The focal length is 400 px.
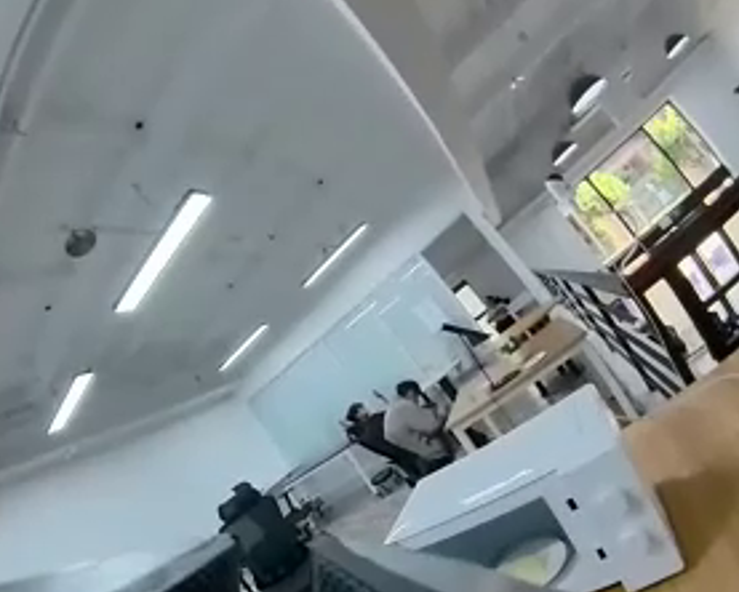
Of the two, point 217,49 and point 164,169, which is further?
point 164,169

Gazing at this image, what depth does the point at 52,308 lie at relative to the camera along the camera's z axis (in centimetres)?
299.5

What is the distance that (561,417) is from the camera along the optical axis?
2.382 feet

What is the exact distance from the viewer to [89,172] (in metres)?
2.42

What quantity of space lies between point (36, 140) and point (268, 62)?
1790 mm

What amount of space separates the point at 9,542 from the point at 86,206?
3.85 metres

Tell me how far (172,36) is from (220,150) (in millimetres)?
1210

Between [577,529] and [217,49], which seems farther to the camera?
[217,49]

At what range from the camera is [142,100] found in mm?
2349

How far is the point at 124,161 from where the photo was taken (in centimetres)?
260.1

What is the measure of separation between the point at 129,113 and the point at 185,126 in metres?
0.51

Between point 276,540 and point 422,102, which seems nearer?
point 422,102

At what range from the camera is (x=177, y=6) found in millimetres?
2016

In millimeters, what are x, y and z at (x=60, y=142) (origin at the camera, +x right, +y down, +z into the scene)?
(-1939, -1083, 2081)

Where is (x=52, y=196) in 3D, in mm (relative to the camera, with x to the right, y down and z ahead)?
(-2197, -795, 2289)

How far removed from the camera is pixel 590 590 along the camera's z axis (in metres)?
0.55

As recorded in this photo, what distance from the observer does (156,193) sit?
10.177 feet
